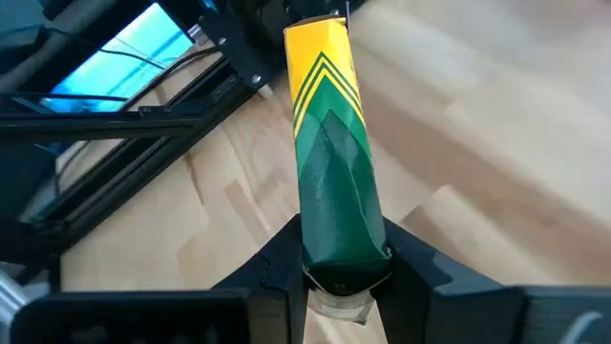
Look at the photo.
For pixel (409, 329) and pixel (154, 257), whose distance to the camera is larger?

pixel (154, 257)

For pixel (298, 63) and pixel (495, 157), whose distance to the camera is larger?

pixel (495, 157)

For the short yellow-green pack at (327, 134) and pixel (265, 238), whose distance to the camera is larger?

pixel (265, 238)

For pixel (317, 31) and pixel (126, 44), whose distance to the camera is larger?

pixel (126, 44)

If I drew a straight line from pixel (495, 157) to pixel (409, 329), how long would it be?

around 18.9 cm

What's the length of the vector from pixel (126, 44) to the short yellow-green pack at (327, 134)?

around 63.9 cm

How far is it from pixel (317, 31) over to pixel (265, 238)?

around 19.0 cm

